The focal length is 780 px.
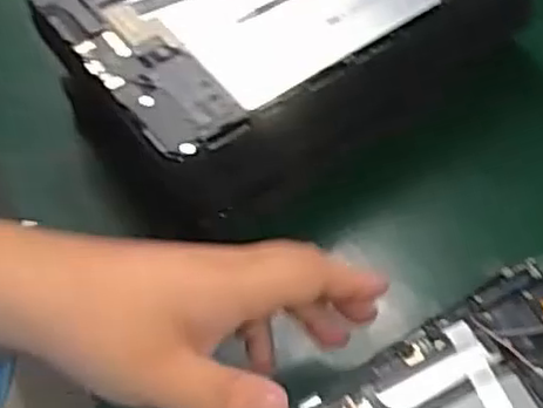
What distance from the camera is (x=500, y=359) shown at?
32.4 cm

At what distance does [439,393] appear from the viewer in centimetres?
31.9

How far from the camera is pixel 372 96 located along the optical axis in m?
0.431

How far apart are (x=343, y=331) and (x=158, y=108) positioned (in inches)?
5.47

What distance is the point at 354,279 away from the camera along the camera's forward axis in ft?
1.056

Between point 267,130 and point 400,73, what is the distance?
0.277ft

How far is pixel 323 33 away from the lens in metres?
0.422

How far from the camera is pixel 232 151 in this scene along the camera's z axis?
38.6 cm

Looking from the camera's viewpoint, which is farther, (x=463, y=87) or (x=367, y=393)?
(x=463, y=87)

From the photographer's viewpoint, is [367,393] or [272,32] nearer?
[367,393]

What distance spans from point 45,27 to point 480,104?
246 mm

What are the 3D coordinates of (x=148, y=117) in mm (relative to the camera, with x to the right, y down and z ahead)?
(-57, -41, 389)

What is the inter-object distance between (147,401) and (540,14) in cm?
37.7

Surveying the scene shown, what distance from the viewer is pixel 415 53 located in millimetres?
425

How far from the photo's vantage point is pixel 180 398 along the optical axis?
0.281 m

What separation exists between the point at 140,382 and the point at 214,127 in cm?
14.2

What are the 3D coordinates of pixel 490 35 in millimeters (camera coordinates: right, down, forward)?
(125, -96, 435)

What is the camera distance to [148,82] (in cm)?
40.1

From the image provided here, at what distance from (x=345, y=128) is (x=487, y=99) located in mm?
96

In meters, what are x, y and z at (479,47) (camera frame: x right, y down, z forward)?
(0.119, -0.090, 0.438)
